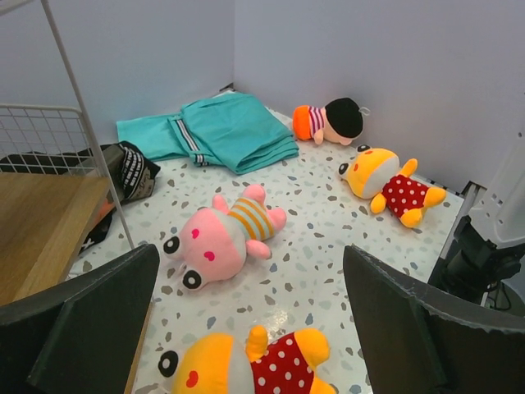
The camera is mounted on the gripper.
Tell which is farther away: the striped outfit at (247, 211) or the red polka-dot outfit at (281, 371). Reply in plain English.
The striped outfit is farther.
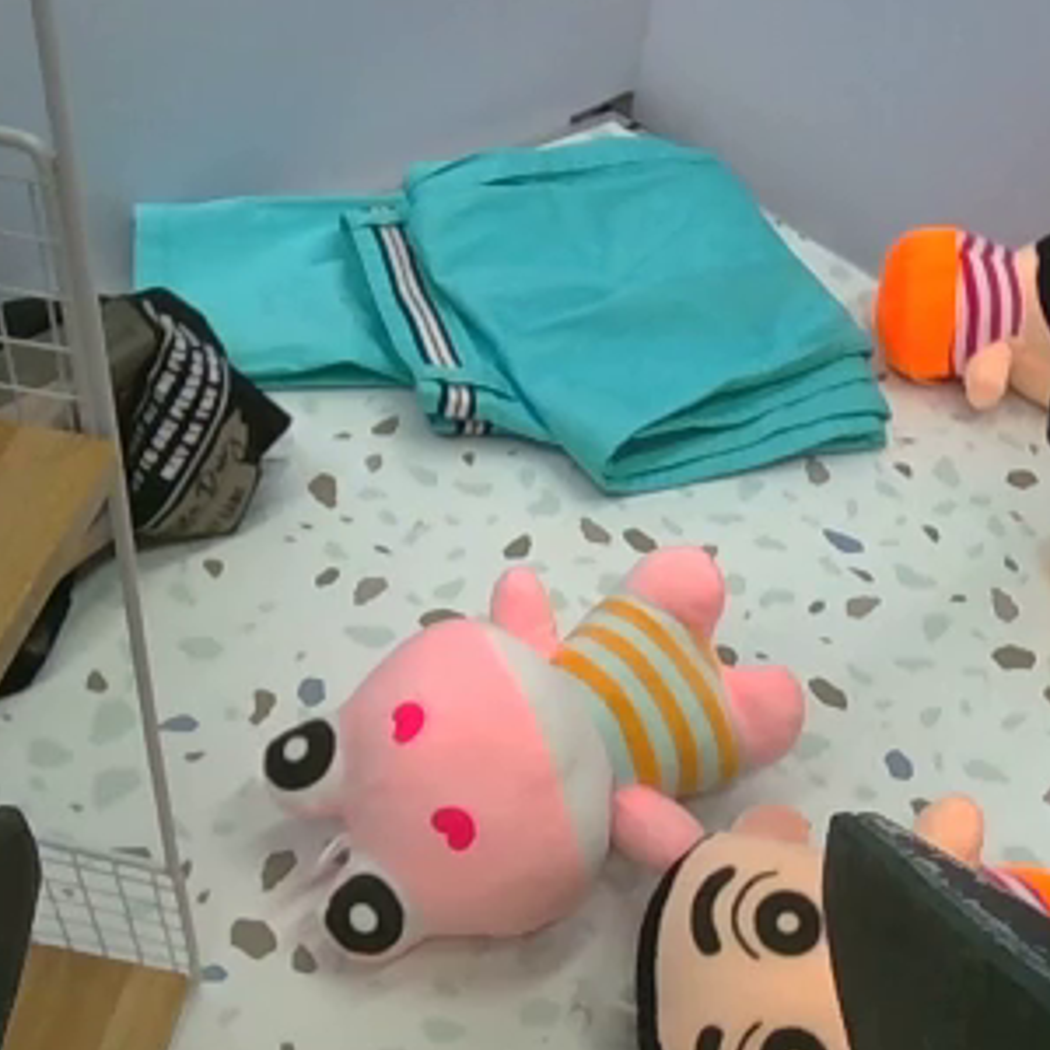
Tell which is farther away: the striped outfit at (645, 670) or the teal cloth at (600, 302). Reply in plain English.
The teal cloth is farther.
